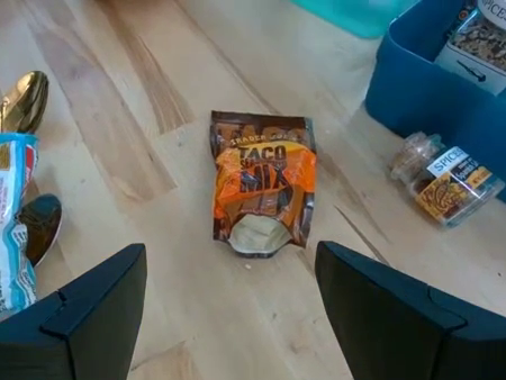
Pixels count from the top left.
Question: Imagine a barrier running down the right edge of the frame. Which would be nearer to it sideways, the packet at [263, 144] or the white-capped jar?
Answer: the white-capped jar

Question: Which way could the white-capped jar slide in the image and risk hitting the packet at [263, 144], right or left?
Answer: left

